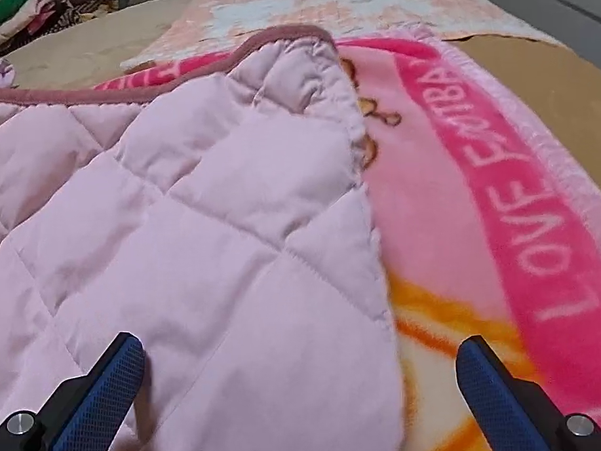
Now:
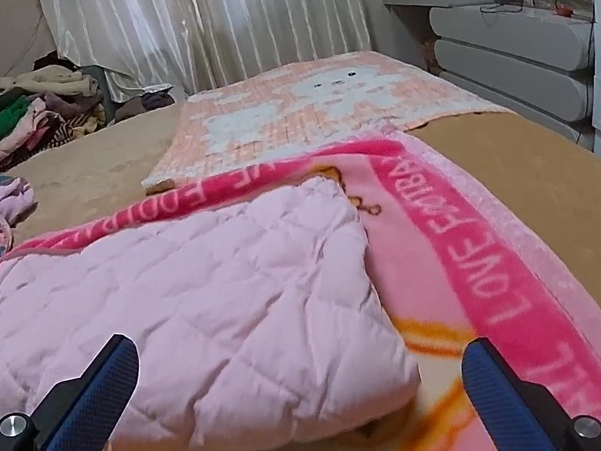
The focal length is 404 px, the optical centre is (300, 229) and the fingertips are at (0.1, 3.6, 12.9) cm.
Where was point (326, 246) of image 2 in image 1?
[316, 152]
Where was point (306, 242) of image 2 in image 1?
[290, 142]
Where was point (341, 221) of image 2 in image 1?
[343, 123]
